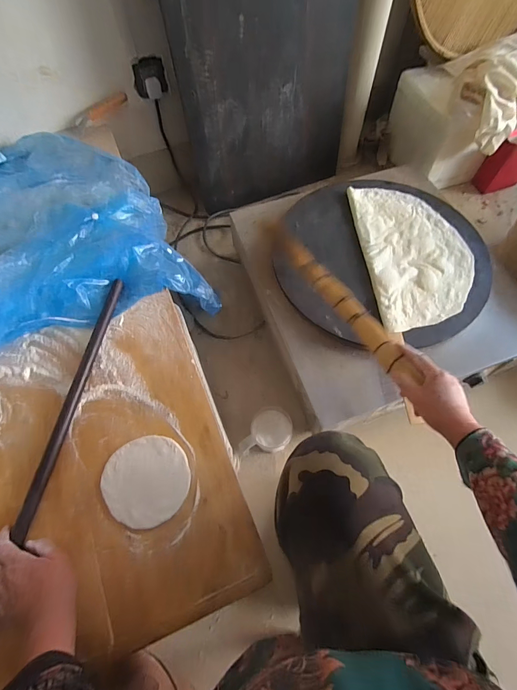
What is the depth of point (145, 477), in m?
0.52
